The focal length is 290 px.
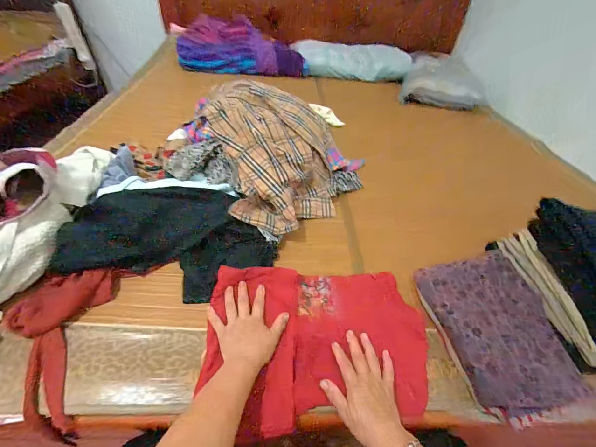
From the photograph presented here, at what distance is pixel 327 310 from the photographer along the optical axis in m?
0.576

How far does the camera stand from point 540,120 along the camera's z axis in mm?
1111

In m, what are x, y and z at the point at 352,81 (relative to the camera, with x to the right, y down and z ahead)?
(0.310, -0.807, 1.670)

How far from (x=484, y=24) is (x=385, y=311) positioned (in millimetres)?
1408

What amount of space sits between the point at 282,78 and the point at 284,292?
1.525 meters

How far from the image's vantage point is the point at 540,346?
0.484m

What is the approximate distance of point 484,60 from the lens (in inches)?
51.46

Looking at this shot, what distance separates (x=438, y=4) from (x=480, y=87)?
58.3cm

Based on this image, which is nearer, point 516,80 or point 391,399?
point 391,399

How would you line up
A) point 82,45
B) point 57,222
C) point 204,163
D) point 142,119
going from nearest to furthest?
point 57,222 < point 204,163 < point 142,119 < point 82,45

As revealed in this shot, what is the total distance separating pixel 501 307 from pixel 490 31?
128.1 cm

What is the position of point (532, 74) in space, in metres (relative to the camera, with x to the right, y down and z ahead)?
(0.879, -0.556, 1.096)

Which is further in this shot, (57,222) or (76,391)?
(57,222)

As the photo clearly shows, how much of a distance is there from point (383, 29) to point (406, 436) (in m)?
1.939

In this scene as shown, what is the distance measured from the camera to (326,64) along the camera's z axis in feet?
5.545

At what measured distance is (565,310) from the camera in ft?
1.790

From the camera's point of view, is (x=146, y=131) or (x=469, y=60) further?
(x=469, y=60)

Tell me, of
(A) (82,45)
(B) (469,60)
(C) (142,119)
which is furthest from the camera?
(A) (82,45)

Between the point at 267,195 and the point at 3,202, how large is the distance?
46.4cm

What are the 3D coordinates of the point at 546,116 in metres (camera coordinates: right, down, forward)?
(0.918, -0.395, 1.081)

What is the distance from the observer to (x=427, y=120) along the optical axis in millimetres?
1397

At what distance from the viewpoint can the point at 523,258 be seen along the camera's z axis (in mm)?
621

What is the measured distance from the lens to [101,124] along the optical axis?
1019mm
